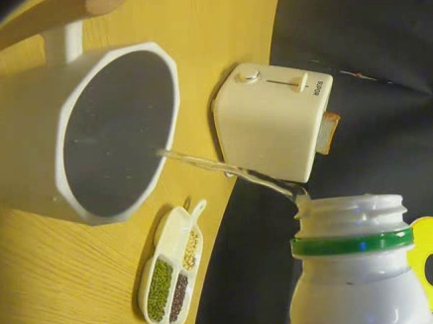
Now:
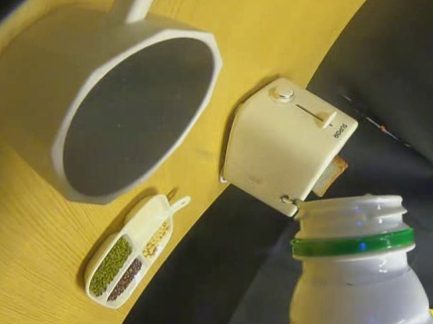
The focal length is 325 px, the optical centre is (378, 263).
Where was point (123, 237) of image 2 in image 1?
[159, 258]
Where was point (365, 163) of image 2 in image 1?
[355, 110]
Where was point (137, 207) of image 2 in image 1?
[160, 226]
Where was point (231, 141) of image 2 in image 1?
[220, 134]
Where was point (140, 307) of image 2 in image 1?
[202, 319]
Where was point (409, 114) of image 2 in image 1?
[376, 52]
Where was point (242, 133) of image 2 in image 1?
[226, 124]
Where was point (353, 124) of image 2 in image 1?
[328, 78]
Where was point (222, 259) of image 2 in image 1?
[261, 243]
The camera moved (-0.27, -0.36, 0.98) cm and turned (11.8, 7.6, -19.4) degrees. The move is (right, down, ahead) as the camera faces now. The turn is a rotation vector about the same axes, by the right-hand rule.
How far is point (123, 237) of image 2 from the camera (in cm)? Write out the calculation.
Match in image 1: (159, 258)
Lens distortion: too large to triangulate
Depth by eye: about 27.1 cm
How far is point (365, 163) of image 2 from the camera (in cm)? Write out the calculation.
Match in image 1: (355, 110)
Lens distortion: too large to triangulate
Depth by eye: about 111.1 cm
